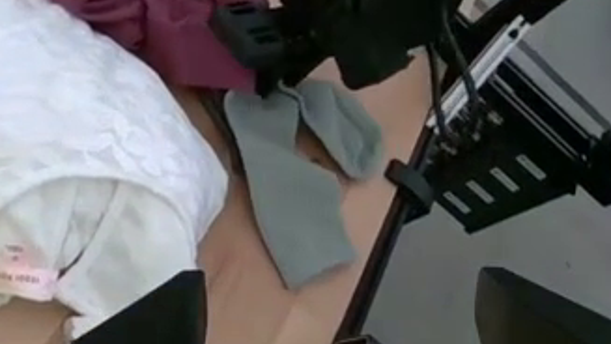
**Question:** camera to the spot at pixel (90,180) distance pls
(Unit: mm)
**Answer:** 359mm

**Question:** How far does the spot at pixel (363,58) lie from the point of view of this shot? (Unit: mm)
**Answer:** 445mm

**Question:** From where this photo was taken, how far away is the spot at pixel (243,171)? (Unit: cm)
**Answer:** 51.7cm

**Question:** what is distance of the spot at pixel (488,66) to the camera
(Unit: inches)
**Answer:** 27.1in

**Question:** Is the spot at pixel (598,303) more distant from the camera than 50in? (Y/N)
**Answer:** Y

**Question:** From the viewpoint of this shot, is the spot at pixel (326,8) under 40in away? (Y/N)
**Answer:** Y

